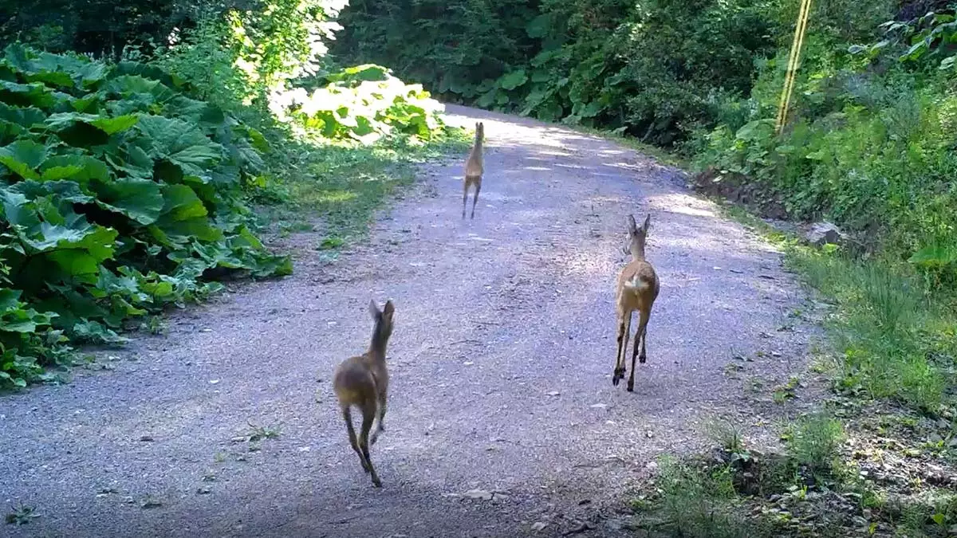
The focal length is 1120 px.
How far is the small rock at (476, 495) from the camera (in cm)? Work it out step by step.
Edge pixels: (463, 493), (493, 496)
Physical size ≈ 15.3 cm
Apparent size = √((493 - 463)² + (496 - 493)²) = 30 px
Distance from the camera = focal length · physical size / apparent size = 1120 · 15.3 / 30 = 571.2 cm
